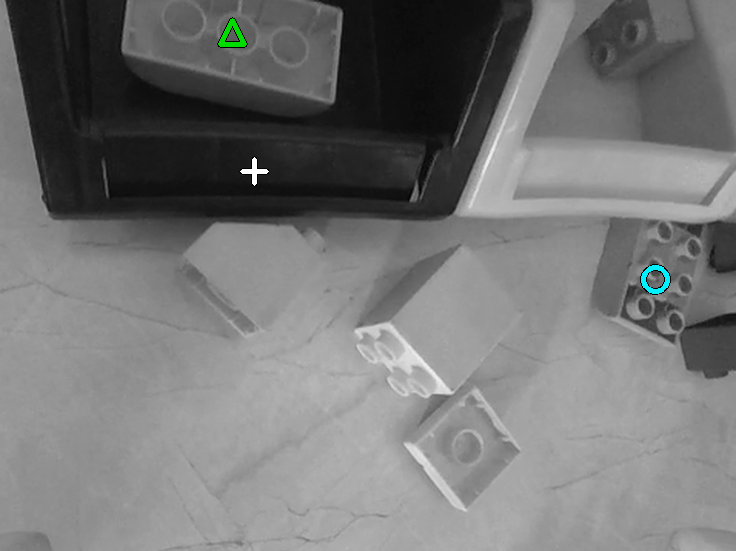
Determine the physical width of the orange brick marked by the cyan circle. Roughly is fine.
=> Roughly 37 mm.
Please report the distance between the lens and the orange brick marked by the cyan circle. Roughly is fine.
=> 231 mm or so.
